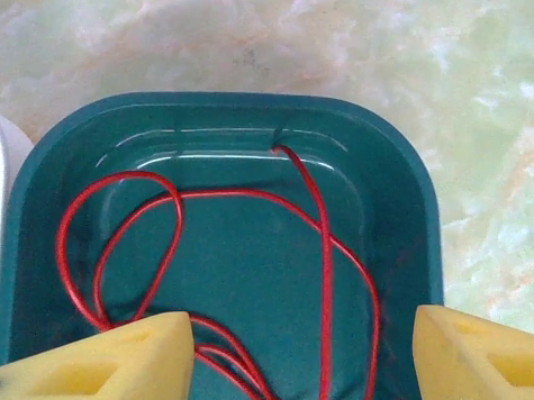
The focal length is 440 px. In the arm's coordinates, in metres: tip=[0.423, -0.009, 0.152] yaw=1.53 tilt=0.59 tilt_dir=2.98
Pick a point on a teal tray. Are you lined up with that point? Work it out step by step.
Teal tray: at (226, 103)
Spot straight below the gripper: (280, 270)
Gap right in the picture ~ -0.023 m
Gap up in the picture ~ 0.070 m
Picture right, in the arm's axes = (cos(yaw), sin(yaw)) = (cos(1.53), sin(1.53)) = (0.041, 0.999)
Picture up, in the arm's axes = (-sin(yaw), cos(yaw)) = (-0.999, 0.041)
Move = gap right * picture right + gap up * picture up = -0.023 * (0.041, 0.999) + 0.070 * (-0.999, 0.041) = (-0.071, -0.020) m
Target = tip + move = (0.423, -0.009) + (-0.071, -0.020) = (0.352, -0.029) m
Distance to move = sqrt((-0.071)**2 + (-0.020)**2) = 0.074 m
Lined up (within 0.02 m)? 0.074 >= 0.02, so no
